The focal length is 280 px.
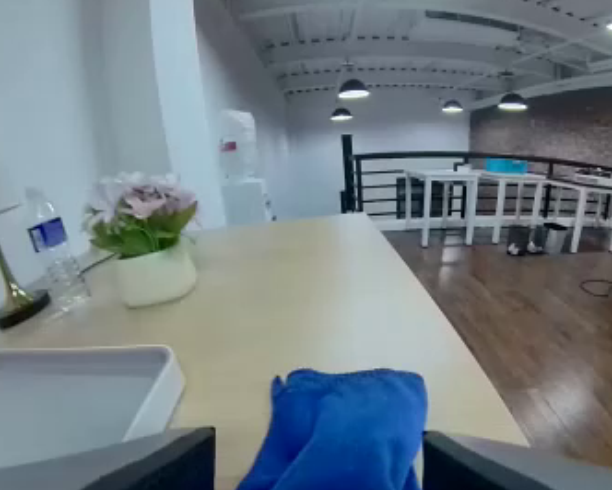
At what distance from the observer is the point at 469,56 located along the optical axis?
3985mm

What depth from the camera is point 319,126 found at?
5585 mm

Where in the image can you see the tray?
(52, 395)

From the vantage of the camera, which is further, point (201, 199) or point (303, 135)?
point (303, 135)

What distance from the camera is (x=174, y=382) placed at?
186 millimetres

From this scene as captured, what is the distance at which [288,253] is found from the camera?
1.751ft

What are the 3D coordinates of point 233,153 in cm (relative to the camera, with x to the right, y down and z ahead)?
(-47.5, -60.5, 181.3)

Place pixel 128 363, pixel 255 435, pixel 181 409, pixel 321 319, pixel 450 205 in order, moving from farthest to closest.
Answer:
pixel 450 205 > pixel 321 319 > pixel 128 363 > pixel 181 409 > pixel 255 435

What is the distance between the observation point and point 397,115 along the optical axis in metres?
5.557

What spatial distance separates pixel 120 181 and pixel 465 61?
5.944 m

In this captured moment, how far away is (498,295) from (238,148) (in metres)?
2.030

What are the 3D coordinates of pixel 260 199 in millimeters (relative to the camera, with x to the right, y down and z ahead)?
(-297, -301, 1850)

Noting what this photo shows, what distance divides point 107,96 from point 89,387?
1.357 meters

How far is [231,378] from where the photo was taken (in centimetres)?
21.4

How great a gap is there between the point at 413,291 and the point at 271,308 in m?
0.178

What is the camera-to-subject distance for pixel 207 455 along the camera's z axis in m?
0.068

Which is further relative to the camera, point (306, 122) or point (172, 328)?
point (306, 122)

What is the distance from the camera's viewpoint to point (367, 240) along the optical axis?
1.844 feet
